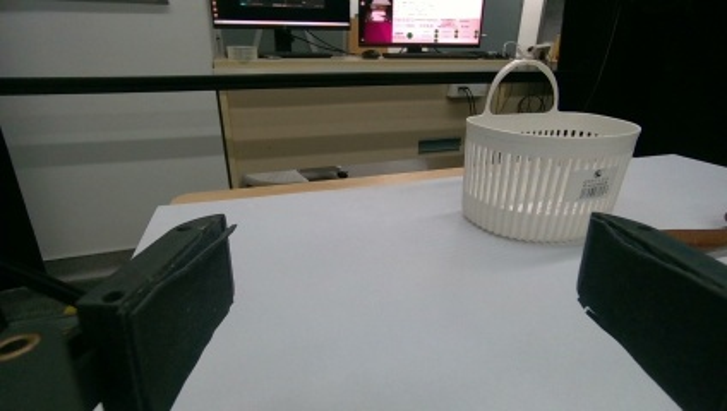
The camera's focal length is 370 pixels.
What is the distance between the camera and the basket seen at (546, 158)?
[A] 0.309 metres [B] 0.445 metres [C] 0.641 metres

[A] 0.309 metres

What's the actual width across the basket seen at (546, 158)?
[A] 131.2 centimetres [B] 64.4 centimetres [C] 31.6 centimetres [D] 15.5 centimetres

[D] 15.5 centimetres

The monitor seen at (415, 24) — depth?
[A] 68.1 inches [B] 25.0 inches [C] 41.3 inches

[A] 68.1 inches

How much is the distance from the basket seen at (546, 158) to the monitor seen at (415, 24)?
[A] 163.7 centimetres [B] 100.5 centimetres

[A] 163.7 centimetres

